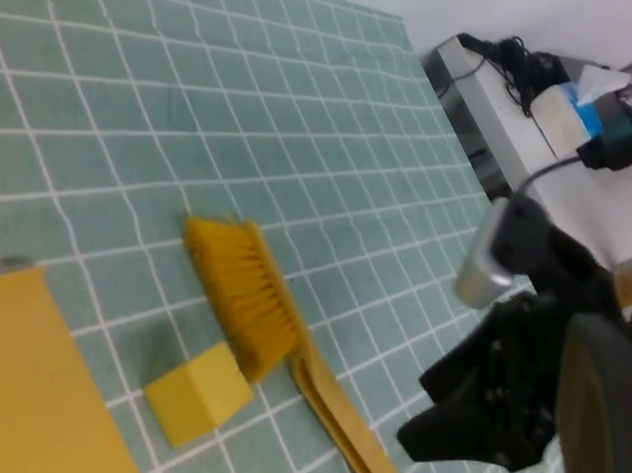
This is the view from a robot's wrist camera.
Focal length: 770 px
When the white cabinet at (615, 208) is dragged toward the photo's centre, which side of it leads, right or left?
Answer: Left.
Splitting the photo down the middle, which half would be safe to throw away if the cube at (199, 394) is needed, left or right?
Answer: Right.
